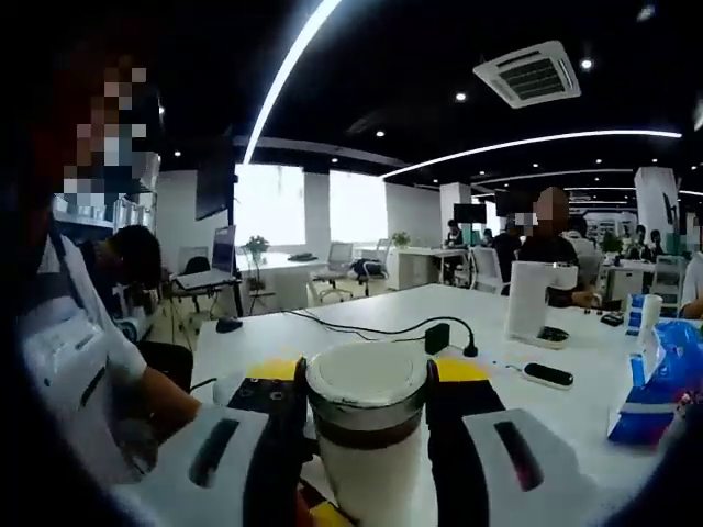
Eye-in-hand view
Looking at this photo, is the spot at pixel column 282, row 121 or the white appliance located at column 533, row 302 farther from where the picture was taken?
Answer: the spot at pixel column 282, row 121
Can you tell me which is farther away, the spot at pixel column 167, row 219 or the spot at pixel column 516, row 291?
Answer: the spot at pixel column 167, row 219
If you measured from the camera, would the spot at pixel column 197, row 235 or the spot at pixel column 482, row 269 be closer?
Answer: the spot at pixel column 482, row 269
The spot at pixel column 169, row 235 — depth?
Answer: 3.22 metres
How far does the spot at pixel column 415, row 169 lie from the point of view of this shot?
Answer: 5.49 metres
